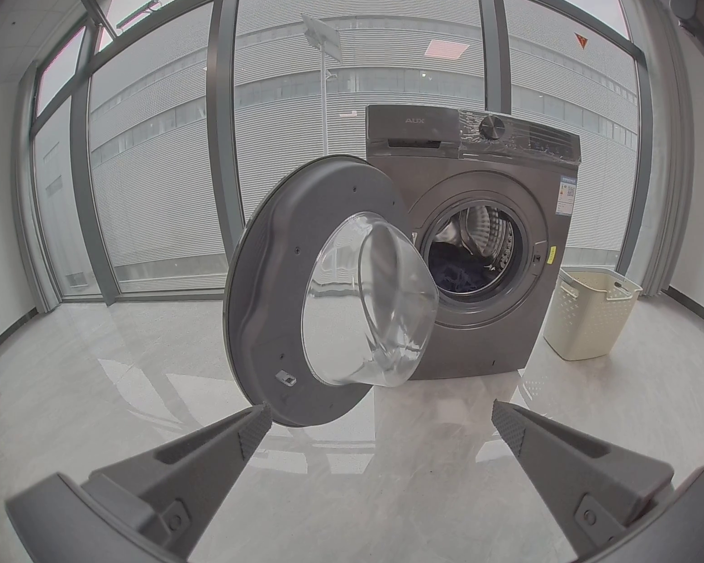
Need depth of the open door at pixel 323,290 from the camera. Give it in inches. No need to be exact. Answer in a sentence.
The image puts the open door at pixel 323,290 at a depth of 11 inches.

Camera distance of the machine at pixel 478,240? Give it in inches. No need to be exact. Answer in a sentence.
The distance between the camera and the machine at pixel 478,240 comes out to 31 inches.

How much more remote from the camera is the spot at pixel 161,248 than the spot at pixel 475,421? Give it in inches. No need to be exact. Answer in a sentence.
Subtracting the depth of the spot at pixel 475,421 from that of the spot at pixel 161,248 gives 34 inches.

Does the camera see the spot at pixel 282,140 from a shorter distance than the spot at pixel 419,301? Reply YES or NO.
NO

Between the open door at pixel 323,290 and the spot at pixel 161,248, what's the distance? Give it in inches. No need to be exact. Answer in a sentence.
From the open door at pixel 323,290 to the spot at pixel 161,248 it is 71 inches.

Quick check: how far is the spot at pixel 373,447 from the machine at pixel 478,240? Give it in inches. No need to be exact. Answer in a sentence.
The vector from the spot at pixel 373,447 to the machine at pixel 478,240 has a length of 31 inches.

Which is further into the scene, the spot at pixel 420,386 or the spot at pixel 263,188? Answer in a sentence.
Comparing the spot at pixel 420,386 with the spot at pixel 263,188, the object at greater depth is the spot at pixel 263,188.

